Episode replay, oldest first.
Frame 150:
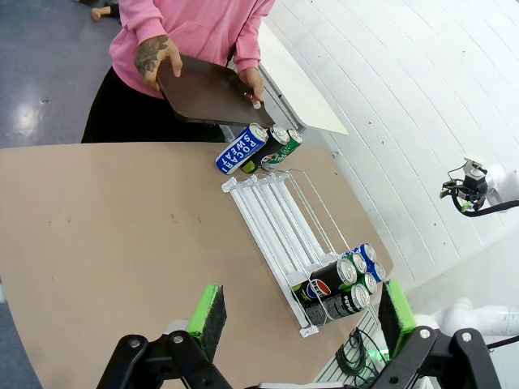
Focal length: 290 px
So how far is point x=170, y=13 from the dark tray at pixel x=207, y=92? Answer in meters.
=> It comes to 0.250 m.
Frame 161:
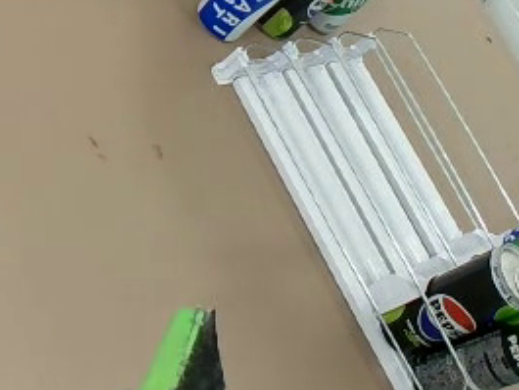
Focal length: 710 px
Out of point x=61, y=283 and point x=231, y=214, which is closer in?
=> Point x=61, y=283 is closer to the camera.
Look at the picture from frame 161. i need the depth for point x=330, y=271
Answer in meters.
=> It's about 0.628 m away.
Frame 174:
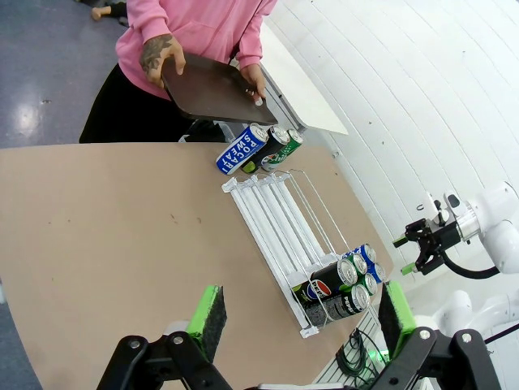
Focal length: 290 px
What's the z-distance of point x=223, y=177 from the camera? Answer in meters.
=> 0.668 m, roughly.
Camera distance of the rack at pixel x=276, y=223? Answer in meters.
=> Roughly 0.696 m.
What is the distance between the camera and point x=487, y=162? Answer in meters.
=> Approximately 1.454 m.
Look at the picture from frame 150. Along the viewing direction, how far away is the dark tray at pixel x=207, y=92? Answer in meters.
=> Estimated at 0.769 m.
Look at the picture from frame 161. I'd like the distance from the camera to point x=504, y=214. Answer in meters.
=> About 0.875 m.
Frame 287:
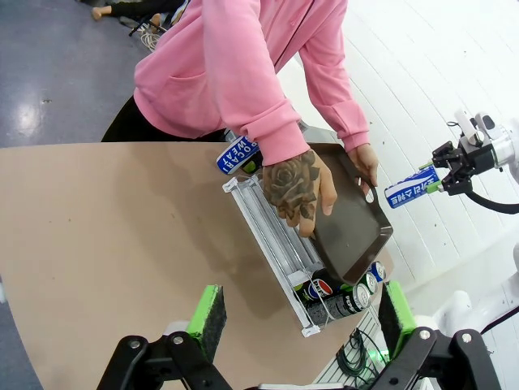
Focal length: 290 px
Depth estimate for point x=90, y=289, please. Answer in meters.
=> Close to 0.350 m.
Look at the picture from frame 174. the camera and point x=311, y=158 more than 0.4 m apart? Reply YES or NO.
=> YES
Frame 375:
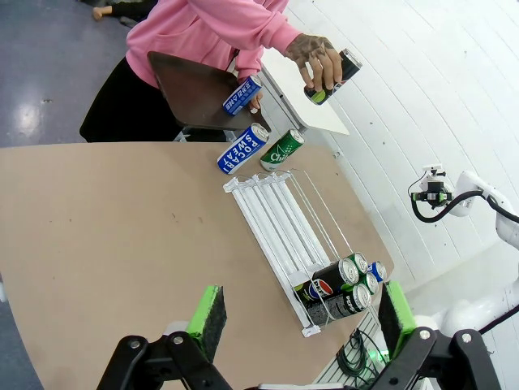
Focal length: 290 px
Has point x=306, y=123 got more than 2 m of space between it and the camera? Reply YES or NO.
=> NO
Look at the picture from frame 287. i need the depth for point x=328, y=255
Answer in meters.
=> It's 0.486 m away.
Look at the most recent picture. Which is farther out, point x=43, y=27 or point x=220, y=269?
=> I think point x=43, y=27.
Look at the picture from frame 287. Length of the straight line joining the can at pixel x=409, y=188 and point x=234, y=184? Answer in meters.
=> roughly 0.386 m
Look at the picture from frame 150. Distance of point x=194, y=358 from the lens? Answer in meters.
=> It's roughly 0.084 m from the lens.
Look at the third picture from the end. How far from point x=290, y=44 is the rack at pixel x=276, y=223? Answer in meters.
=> I get 2.015 m.
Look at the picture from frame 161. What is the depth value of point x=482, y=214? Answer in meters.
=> Point x=482, y=214 sits about 0.837 m away.
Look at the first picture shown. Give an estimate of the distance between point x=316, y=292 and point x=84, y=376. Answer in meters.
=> Close to 0.444 m.
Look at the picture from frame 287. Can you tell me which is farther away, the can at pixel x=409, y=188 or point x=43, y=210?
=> The can at pixel x=409, y=188 is deeper.
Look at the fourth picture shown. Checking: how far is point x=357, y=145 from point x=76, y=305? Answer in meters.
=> The distance is about 0.689 m.
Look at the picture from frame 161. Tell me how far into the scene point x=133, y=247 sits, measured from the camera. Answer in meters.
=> The depth is 0.510 m.
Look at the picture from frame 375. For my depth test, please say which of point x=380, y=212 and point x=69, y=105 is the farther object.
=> That's point x=380, y=212.
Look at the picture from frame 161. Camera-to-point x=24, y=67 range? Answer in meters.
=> Maybe 0.511 m.
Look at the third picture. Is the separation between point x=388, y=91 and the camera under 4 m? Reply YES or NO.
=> YES
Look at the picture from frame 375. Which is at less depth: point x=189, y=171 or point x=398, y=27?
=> Point x=189, y=171 is nearer the lens.
